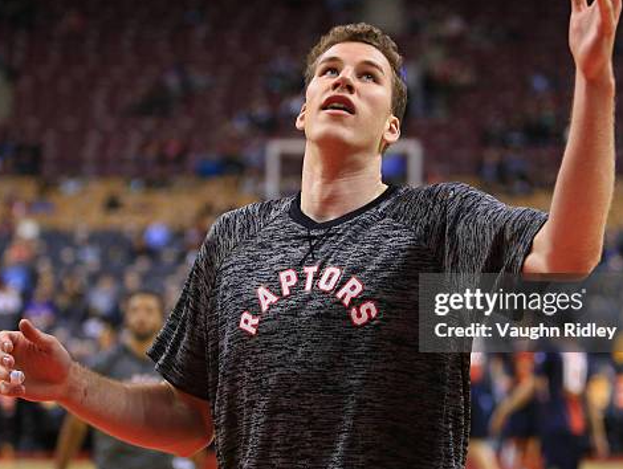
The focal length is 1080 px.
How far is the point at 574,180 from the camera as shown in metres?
1.79

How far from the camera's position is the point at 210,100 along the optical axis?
22712mm

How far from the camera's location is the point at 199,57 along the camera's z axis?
942 inches

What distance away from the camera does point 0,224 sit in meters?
19.1

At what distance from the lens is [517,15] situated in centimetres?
2387

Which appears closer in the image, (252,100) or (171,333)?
(171,333)

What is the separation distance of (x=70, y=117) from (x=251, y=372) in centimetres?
2112

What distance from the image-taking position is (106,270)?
1770 cm

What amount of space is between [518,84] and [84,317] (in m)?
10.9

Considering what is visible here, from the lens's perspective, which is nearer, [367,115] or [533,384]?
[367,115]

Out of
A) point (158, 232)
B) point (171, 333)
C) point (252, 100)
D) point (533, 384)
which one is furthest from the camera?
point (252, 100)

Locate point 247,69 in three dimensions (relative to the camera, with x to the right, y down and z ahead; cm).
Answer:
(-141, -361, 2355)

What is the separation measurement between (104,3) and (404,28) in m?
7.13

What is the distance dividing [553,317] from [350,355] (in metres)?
0.41

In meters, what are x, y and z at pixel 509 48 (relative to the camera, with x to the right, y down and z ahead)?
(4.31, -4.05, 23.26)

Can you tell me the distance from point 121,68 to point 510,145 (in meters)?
8.92

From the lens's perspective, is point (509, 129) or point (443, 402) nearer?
point (443, 402)

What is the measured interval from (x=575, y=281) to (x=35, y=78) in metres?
22.9

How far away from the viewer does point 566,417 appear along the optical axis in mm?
8808

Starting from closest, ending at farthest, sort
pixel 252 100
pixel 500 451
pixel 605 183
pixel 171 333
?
pixel 605 183, pixel 171 333, pixel 500 451, pixel 252 100

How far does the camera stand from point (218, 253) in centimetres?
249

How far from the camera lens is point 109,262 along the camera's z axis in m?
18.0

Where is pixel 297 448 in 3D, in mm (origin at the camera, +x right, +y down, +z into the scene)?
(-27, 423, 2140)
